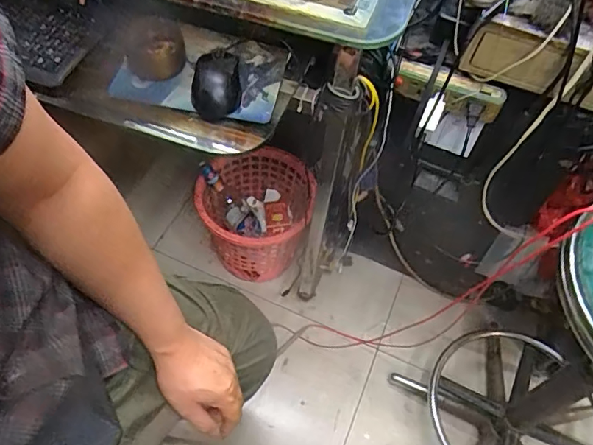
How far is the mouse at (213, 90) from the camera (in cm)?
65.1
